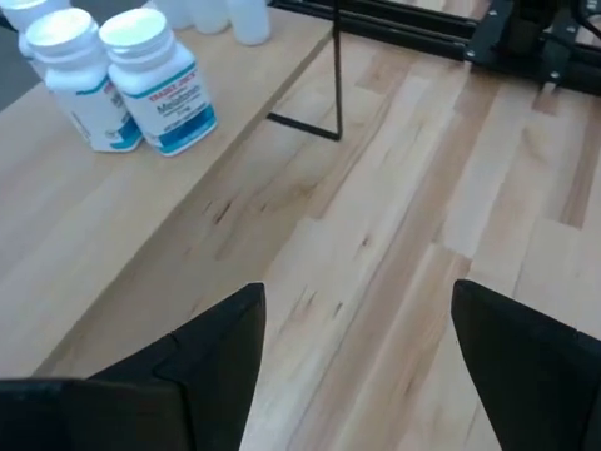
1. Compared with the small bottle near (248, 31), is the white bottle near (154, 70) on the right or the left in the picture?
left
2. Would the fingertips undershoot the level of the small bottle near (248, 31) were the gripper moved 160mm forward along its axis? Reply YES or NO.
YES
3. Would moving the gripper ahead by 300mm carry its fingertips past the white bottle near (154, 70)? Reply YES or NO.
YES
